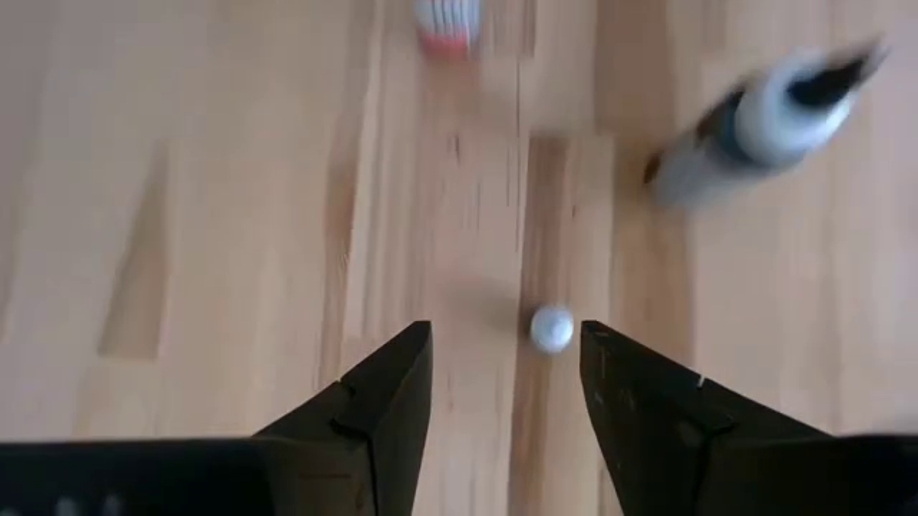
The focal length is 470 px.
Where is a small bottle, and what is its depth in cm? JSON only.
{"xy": [782, 113], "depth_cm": 14.4}
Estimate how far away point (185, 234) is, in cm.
23.9
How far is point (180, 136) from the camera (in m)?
0.245
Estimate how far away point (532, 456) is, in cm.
22.7
